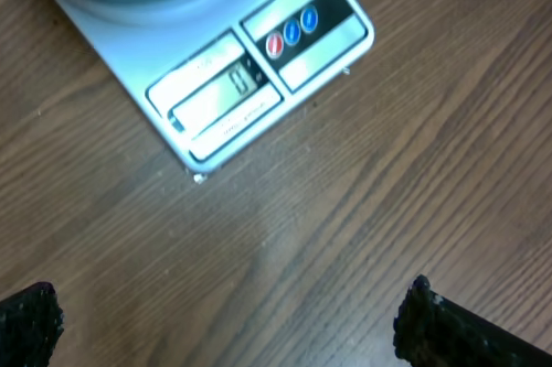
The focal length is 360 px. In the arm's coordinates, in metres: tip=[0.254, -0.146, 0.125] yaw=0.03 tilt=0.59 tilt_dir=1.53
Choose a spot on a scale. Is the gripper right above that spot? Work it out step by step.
Scale: at (246, 77)
Going straight down, the gripper lands at: (224, 258)
Error right in the picture ≈ 0.011 m
Error up in the picture ≈ 0.112 m
Picture right, in the arm's axes = (cos(yaw), sin(yaw)) = (cos(0.03), sin(0.03)) = (1.000, 0.030)
Picture up, in the arm's axes = (-sin(yaw), cos(yaw)) = (-0.030, 1.000)
Move = error right × picture right + error up × picture up = 0.011 × (1.000, 0.030) + 0.112 × (-0.030, 1.000) = (0.008, 0.112) m
Target = tip + move = (0.254, -0.146) + (0.008, 0.112) = (0.262, -0.034) m
Distance to move = √(0.008² + 0.112²) = 0.112 m
Lined up (within 0.02 m)? 0.112 ≥ 0.02, so no
